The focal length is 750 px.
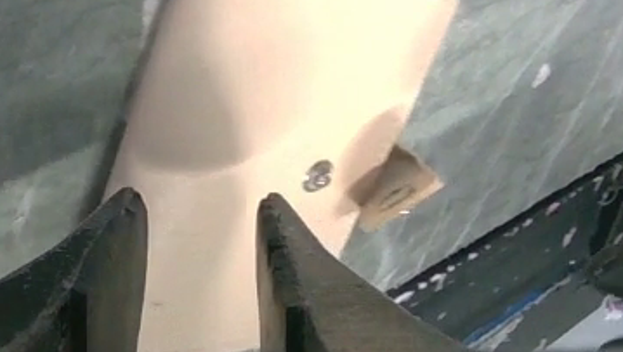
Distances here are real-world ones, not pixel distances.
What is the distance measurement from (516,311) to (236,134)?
0.852 feet

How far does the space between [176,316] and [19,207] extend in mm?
56

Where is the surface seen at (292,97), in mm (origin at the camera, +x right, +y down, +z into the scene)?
(-5, -19, 177)

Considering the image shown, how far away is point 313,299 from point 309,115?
0.315 feet

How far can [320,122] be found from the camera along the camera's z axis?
187 mm

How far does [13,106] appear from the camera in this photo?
0.14 meters

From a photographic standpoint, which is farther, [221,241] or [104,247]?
[221,241]

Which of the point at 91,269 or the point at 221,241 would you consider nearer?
the point at 91,269

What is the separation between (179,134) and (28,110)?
0.04m

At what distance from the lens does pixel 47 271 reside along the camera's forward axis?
0.10m

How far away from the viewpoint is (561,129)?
32.9 centimetres

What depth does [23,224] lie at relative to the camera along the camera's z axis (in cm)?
15.8

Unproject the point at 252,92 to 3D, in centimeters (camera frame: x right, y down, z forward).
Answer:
(-1.4, -1.9, 17.0)

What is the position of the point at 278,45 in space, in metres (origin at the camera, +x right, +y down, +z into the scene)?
(-0.008, -0.029, 0.167)

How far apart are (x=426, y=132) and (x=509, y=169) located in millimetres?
72

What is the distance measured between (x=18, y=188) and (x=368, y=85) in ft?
0.29

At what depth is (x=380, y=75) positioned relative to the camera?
19.3 cm

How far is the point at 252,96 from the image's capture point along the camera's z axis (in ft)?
0.56

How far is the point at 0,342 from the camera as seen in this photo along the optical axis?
0.07 m

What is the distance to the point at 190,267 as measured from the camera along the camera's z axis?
186mm
